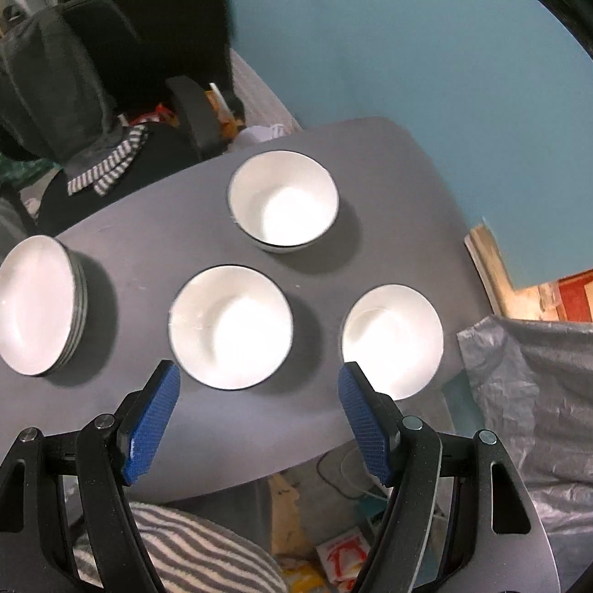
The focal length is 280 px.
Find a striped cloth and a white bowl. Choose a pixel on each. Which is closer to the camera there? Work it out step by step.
Striped cloth: at (102, 175), depth ≈ 53.4 cm
White bowl: at (231, 324), depth ≈ 27.8 cm
Comparison: 27.8 < 53.4
Closer: white bowl
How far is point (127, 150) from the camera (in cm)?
52.7
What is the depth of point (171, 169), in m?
0.55
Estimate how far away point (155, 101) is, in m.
0.82
